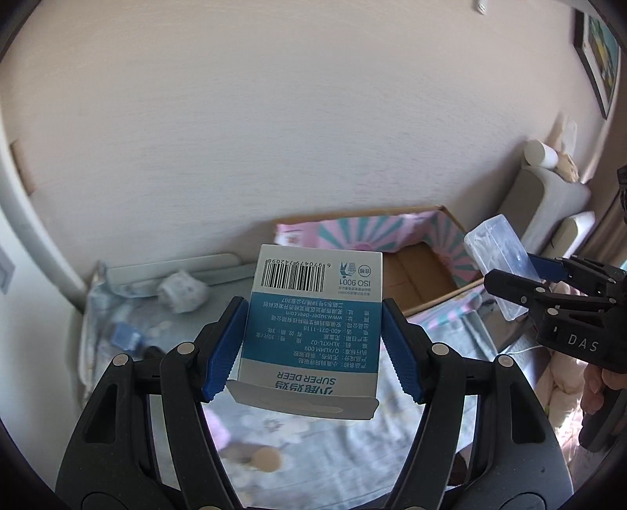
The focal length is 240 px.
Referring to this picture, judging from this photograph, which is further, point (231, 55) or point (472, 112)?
point (472, 112)

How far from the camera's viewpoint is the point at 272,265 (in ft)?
0.385

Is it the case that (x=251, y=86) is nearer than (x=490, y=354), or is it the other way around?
(x=251, y=86)

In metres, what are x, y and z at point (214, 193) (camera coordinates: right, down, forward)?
(-0.131, -0.065, 0.293)

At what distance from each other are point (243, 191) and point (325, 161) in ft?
0.360

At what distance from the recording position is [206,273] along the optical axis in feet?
1.161

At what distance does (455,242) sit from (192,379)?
44.0cm

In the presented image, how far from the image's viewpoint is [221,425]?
207mm

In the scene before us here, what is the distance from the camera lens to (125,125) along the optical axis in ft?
0.666

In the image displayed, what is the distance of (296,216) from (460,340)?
322 mm

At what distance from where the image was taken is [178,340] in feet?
0.919

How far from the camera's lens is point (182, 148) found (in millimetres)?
242

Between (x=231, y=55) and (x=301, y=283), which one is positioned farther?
(x=231, y=55)

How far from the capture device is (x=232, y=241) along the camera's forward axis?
0.354m

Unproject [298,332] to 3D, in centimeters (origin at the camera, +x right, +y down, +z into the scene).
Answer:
(-0.7, 3.9, 10.0)

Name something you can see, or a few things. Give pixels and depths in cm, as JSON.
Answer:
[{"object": "carton", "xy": [314, 314], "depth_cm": 10.4}]

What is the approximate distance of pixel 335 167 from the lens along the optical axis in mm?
295

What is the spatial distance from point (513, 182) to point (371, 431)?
56.8 cm
